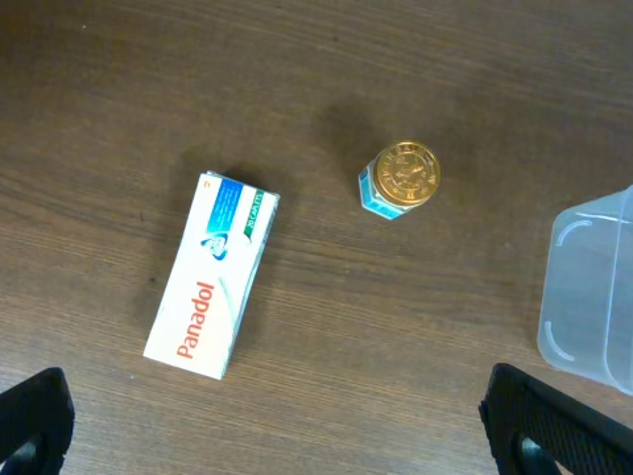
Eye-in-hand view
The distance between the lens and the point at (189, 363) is 0.255 meters.
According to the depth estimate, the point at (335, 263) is 0.301 meters from the camera.
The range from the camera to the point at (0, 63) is 0.290 meters.
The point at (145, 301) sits 0.282 meters from the camera.
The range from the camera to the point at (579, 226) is 0.287 meters.
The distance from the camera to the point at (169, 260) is 0.287 meters.
